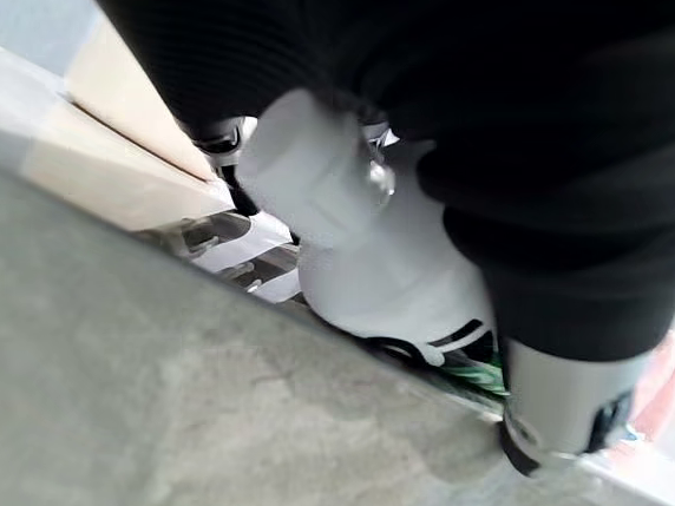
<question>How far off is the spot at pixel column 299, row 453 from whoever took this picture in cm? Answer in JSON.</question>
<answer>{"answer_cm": 9.8}</answer>
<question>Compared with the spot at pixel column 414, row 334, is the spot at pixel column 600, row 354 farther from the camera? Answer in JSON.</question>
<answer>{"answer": false}</answer>
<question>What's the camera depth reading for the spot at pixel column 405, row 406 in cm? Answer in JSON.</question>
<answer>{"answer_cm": 10.8}</answer>
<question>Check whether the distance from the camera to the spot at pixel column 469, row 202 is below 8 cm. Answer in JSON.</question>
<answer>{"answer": true}</answer>
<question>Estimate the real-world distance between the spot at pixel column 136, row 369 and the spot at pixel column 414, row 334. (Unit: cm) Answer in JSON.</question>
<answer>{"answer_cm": 6.9}</answer>
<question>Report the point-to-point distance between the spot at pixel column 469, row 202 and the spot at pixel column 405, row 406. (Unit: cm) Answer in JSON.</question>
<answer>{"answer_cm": 7.1}</answer>
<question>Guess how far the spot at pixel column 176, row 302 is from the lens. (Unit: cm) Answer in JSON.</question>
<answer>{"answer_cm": 8.8}</answer>
